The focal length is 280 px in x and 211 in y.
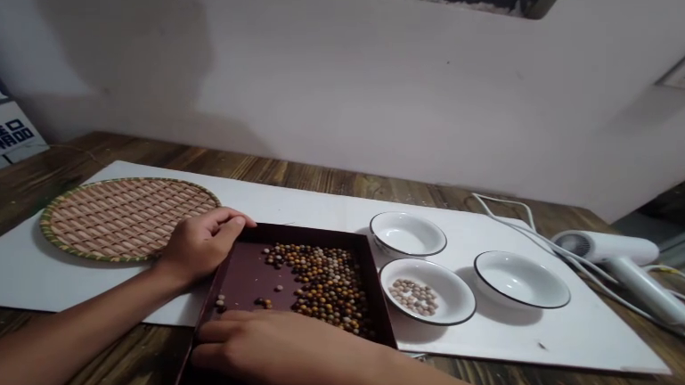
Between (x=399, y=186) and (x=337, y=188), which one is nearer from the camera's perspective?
(x=337, y=188)

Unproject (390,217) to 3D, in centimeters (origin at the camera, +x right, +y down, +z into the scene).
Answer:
(7.2, 5.1, 43.9)

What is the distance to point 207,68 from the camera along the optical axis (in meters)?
0.544

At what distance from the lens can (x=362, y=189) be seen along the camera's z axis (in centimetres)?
61.4

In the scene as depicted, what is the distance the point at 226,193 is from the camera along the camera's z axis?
0.483 m

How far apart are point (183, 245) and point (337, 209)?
11.48 inches

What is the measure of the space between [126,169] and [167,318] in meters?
0.383

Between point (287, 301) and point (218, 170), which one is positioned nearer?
point (287, 301)

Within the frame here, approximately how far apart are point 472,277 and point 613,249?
28.3cm

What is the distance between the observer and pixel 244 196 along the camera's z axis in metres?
0.486

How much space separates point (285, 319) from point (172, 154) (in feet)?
1.801

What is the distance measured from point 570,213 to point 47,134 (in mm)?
1225

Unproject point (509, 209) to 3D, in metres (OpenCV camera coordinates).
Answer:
(0.376, 0.056, 0.692)

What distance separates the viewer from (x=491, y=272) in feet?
1.284

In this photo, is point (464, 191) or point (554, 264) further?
point (464, 191)

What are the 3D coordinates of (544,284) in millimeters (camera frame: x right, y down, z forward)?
(265, 162, 384)

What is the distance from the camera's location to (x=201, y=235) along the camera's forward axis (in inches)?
10.50

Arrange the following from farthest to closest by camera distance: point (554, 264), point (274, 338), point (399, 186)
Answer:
1. point (399, 186)
2. point (554, 264)
3. point (274, 338)

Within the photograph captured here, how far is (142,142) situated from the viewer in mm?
598

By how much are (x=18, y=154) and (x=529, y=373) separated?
3.227 feet

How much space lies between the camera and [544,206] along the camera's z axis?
737 millimetres

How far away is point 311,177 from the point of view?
0.613 m

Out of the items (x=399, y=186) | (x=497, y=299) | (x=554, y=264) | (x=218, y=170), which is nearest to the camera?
(x=497, y=299)
